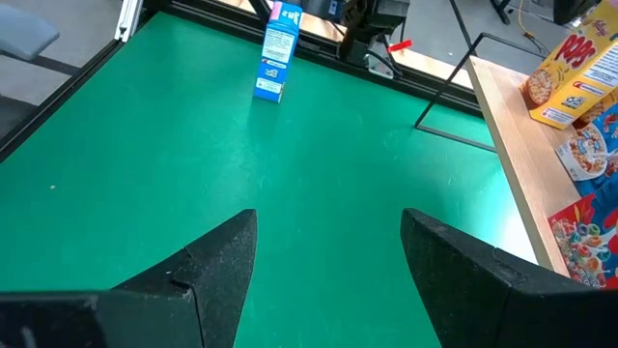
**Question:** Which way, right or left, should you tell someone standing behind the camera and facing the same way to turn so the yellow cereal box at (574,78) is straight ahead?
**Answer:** right

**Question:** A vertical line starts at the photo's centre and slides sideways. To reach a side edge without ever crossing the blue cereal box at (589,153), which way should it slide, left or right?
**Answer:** left

